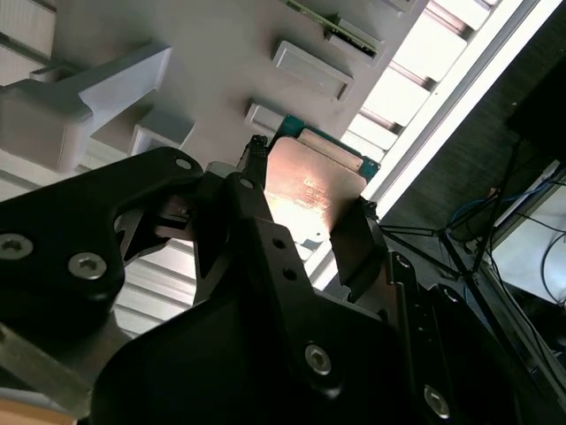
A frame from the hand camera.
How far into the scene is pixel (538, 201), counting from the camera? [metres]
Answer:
It's 1.119 metres away.
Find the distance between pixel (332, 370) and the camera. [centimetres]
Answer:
Approximately 6.2 centimetres.
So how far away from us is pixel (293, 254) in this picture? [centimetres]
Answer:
The camera is 8.6 centimetres from pixel (293, 254).
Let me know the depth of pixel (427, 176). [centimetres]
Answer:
123.5 centimetres or so.
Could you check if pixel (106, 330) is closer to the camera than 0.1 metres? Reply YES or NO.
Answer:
YES
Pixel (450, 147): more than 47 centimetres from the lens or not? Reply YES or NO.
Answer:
YES
